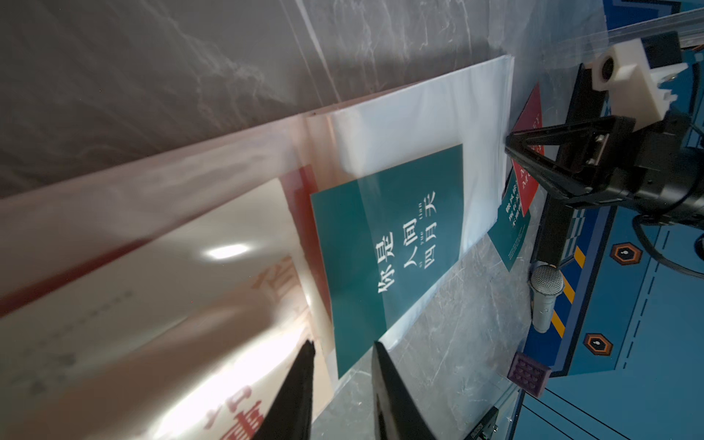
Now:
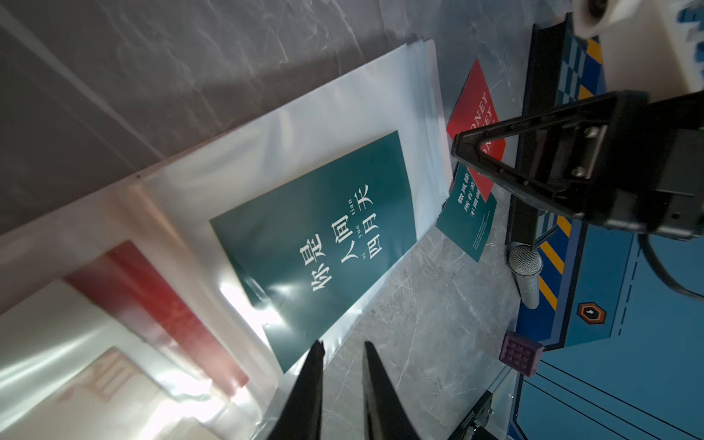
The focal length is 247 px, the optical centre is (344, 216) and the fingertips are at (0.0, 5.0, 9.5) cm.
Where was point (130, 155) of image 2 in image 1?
[321, 91]
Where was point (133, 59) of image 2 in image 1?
[341, 13]
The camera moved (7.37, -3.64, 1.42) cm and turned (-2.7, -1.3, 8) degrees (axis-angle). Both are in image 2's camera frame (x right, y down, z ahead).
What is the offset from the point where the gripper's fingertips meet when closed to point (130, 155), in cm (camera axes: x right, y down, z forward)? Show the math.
Same point in image 1: (321, 91)
Lens distortion: small
With the camera's turn undone = (321, 91) rotated by (2.7, 1.3, -8) degrees = (308, 81)
Disparity in x = 308 − 130 = 178 px
Pixels from centre = 308 − 344 = -36 px
Depth = (focal length × move right − pixels from centre × move ahead) ÷ disparity = (247 × 7.37 − (-36) × 1.42) ÷ 178 = (1820.39 − (-51.12)) ÷ 178 = 1871.51 ÷ 178 = 10.5 cm
Right of the camera ≈ -9.1 cm
Down from the camera ≈ -2.4 cm
Offset = (right, down, depth) − fingertips = (-9.1, -2.4, 10.5) − (0.0, 5.0, 9.5) = (-9.1, -7.4, 1.0) cm
If I closed now, would that point be between the fingertips? no
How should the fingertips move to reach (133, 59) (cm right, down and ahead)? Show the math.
Same point in image 1: (341, 13)
Lens distortion: small
With the camera's turn undone = (341, 13) rotated by (2.7, 1.3, -8) degrees = (316, -5)
Disparity in x = 316 − 133 = 183 px
Pixels from centre = 316 − 344 = -28 px
Depth = (focal length × move right − pixels from centre × move ahead) ÷ disparity = (247 × 7.37 − (-28) × 1.42) ÷ 183 = (1820.39 − (-39.76)) ÷ 183 = 1860.15 ÷ 183 = 10.2 cm
Right of the camera ≈ -8.8 cm
Down from the camera ≈ -6.1 cm
Offset = (right, down, depth) − fingertips = (-8.8, -6.1, 10.2) − (0.0, 5.0, 9.5) = (-8.8, -11.1, 0.7) cm
If I closed now, would that point be between the fingertips? no
